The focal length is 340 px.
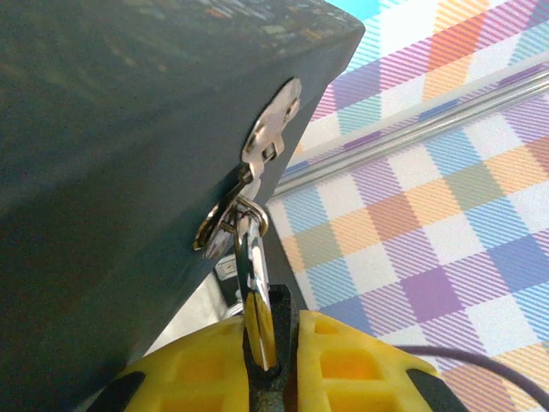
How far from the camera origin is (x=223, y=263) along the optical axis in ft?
1.38

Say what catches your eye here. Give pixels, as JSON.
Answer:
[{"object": "silver hasp", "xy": [273, 129]}]

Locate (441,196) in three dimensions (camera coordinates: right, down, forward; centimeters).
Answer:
(36.8, -2.2, 71.8)

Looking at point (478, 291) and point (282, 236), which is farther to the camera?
point (282, 236)

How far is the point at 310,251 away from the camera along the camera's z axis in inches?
29.91

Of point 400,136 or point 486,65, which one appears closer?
point 486,65

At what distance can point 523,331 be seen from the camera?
0.60 meters

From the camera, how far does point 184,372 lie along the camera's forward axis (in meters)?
0.07

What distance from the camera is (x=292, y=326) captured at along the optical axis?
8.0 centimetres

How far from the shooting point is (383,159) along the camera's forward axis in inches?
30.87

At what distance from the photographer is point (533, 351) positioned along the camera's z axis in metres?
0.58

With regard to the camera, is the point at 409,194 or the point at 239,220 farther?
the point at 409,194

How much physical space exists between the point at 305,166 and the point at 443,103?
32.6 cm

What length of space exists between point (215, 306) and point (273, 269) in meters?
0.10

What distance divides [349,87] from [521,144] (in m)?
0.41

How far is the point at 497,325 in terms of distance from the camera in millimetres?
610

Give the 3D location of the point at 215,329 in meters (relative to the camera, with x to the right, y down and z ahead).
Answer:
(-0.013, 0.029, 0.080)

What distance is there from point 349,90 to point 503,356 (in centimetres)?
54.9
